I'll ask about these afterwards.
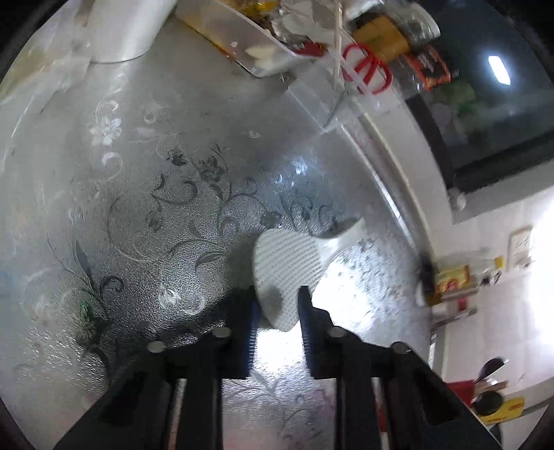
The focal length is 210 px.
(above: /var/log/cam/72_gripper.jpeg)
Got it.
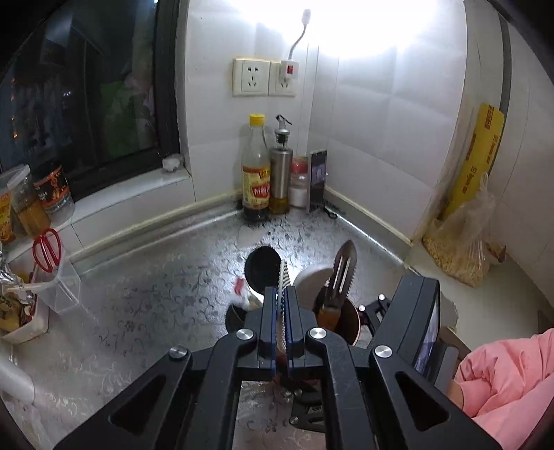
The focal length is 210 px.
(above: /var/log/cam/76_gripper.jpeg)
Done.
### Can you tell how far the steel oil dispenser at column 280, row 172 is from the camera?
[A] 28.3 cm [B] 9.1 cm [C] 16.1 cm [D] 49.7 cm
[D]

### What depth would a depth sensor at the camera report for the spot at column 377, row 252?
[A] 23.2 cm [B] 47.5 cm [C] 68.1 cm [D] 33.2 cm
[B]

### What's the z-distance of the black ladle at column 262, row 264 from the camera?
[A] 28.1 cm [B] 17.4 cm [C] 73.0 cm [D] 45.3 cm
[B]

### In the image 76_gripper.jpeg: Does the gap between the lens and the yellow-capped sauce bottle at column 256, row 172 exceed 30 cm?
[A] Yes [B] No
[A]

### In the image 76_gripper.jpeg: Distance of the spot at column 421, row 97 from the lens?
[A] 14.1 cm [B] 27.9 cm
[B]

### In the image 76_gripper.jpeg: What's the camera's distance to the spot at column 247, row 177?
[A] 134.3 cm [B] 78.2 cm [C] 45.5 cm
[C]

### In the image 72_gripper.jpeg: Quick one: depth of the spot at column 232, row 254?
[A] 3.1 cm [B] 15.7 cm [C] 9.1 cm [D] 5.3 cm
[B]

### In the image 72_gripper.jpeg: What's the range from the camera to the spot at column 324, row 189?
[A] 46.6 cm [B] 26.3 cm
[B]

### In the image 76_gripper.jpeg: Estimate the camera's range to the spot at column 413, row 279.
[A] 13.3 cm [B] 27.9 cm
[A]

